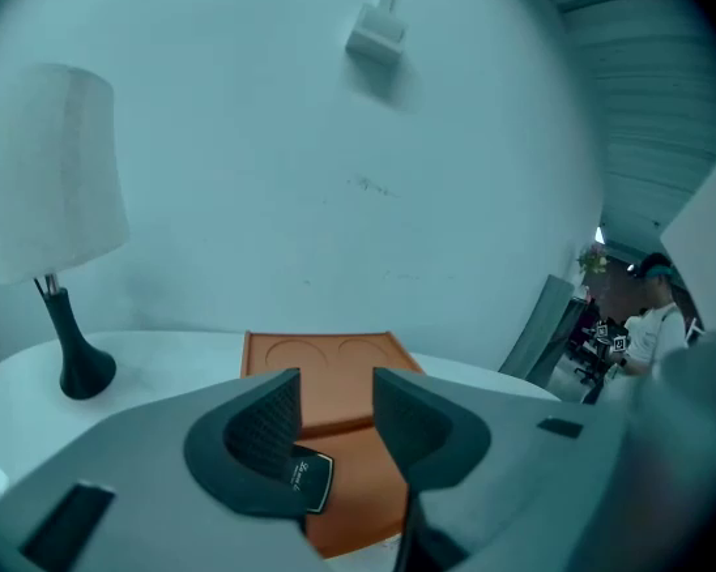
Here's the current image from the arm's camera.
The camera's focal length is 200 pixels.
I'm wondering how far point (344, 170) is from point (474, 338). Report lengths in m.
approx. 0.679m
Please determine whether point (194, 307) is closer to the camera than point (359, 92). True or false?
false
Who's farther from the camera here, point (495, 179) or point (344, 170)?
point (495, 179)
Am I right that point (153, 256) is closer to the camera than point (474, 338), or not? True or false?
true
